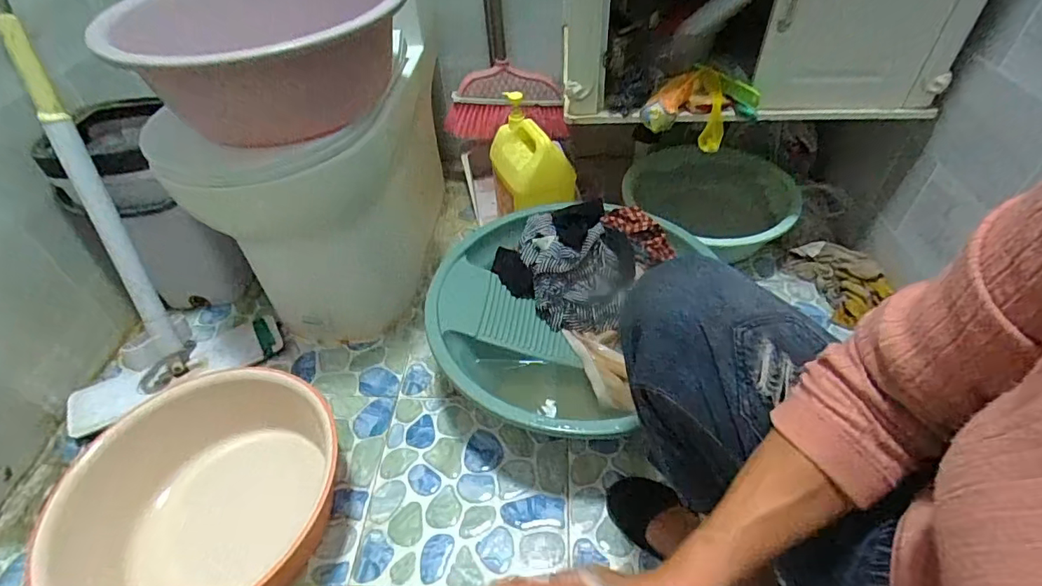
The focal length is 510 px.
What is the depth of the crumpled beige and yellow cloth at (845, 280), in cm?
100.5
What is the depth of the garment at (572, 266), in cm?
88.9
